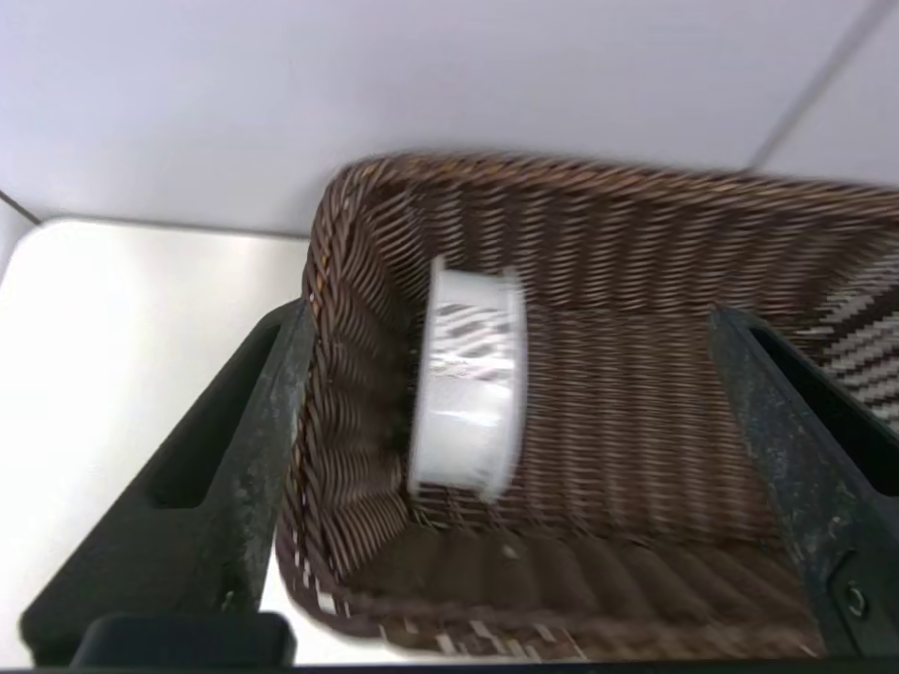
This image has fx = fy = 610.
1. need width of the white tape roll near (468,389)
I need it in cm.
About 4.3 centimeters
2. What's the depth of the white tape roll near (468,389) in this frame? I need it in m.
About 0.237 meters
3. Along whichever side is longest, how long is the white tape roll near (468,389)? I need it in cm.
About 9.3 centimeters
